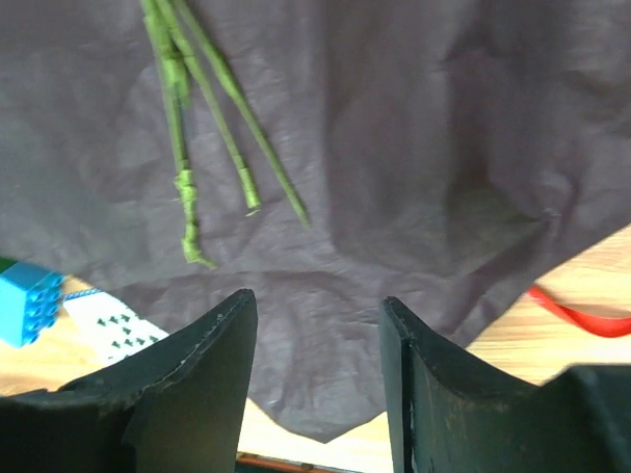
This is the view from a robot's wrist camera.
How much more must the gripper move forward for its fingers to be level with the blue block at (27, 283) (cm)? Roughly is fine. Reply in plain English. Along the tool axis, the blue block at (27, 283) sits beyond the tool tip by 7 cm.
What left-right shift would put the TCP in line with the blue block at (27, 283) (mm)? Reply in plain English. Seen from the wrist camera, the blue block at (27, 283) is offset from the fingertips by 181 mm left.
